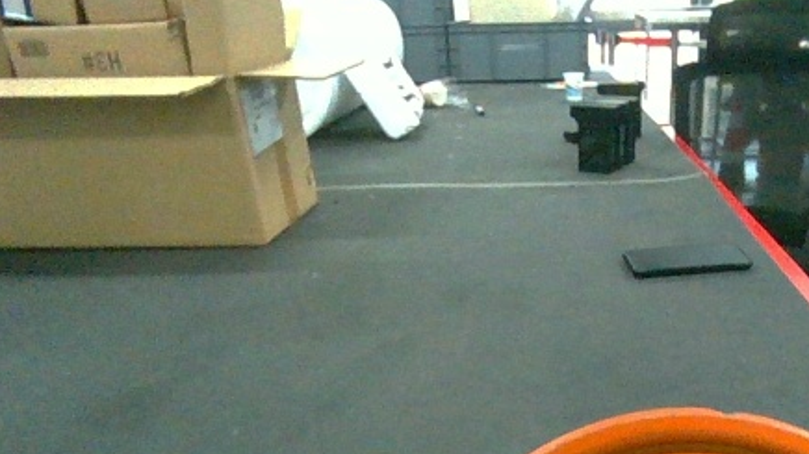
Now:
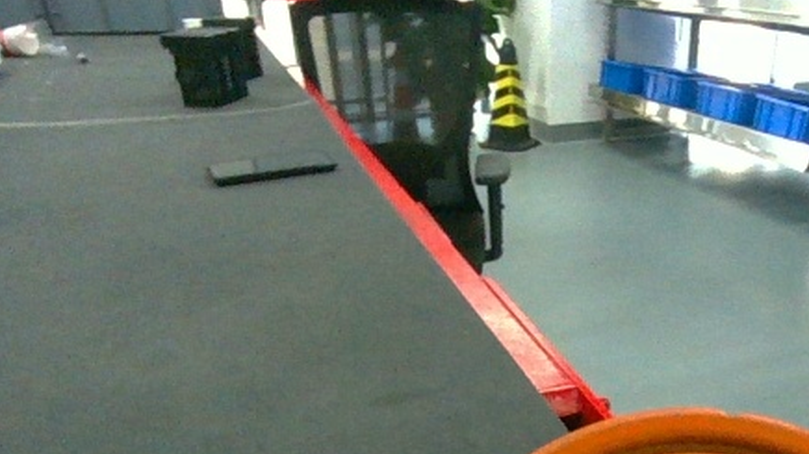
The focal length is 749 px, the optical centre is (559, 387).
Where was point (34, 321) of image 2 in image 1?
[505, 433]
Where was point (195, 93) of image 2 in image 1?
[590, 159]
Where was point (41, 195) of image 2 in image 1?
[479, 270]
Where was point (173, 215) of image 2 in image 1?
[601, 309]
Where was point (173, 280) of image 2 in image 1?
[621, 399]
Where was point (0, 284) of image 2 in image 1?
[466, 379]
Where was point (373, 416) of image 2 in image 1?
out of view
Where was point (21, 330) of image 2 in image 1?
[496, 444]
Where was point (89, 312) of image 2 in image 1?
[553, 430]
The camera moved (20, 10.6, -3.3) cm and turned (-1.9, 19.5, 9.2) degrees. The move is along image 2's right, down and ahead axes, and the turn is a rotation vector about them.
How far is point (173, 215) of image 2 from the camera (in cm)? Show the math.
Match in image 1: (601, 309)
Lens distortion: small
Corrected for the turn = (601, 309) rotated by (1.9, -19.5, -9.2) degrees = (325, 295)
Parallax in x = 325 − 173 = 152 px
Pixels from centre = 325 − 559 = -234 px
Depth = (focal length × move right − pixels from centre × move ahead) ÷ parallax = (749 × 20 − (-234) × (-3.3)) ÷ 152 = (14980 − 772.2) ÷ 152 = 14207.8 ÷ 152 = 93.5 cm
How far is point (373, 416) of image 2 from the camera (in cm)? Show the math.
Match in image 1: out of view, so can't triangulate
Estimated depth ≈ 53.6 cm
